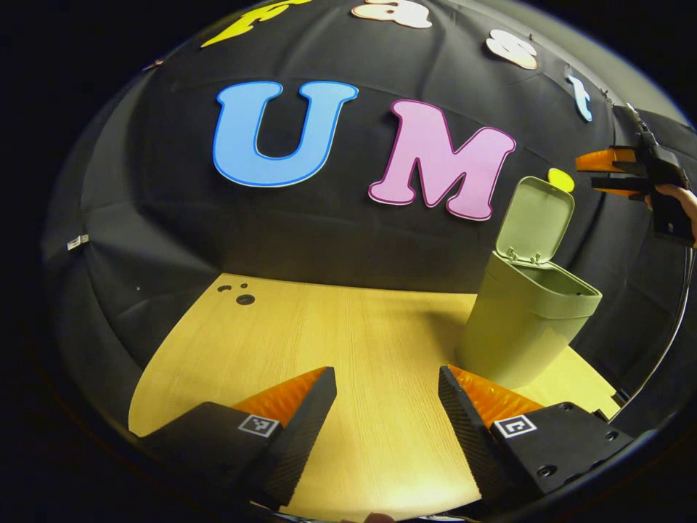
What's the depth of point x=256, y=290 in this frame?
roughly 65.6 centimeters
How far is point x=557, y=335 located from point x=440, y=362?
roughly 26.8 centimeters
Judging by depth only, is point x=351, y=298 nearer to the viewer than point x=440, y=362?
no
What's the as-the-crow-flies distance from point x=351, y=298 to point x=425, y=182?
roughly 42.0 centimeters
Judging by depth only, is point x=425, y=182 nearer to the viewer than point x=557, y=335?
no
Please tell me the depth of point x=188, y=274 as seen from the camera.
roughly 61.8 centimeters
